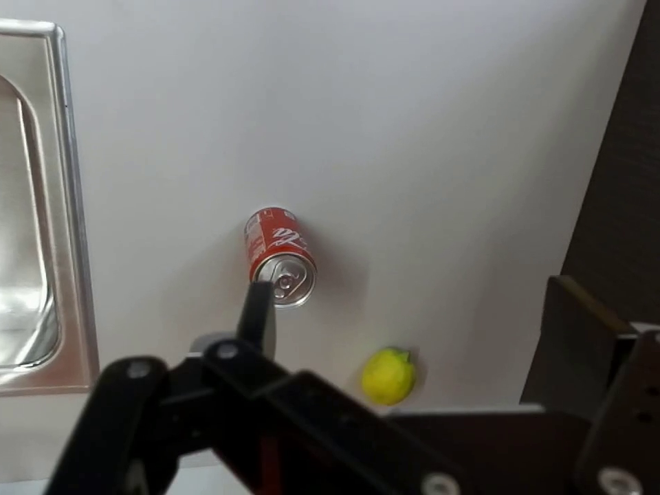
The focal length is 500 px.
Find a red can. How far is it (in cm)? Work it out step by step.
Position in the image: (277, 237)
Endpoints: (247, 261), (311, 253)
Apparent size = sqrt((311 - 247)^2 + (261 - 253)^2) = 64 px
Physical size: about 5.4 cm
Depth = focal length * physical size / apparent size = 500 * 5.4 / 64 = 42.2 cm
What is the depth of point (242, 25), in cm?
41.8
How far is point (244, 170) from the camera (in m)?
0.469
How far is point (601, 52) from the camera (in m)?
0.475
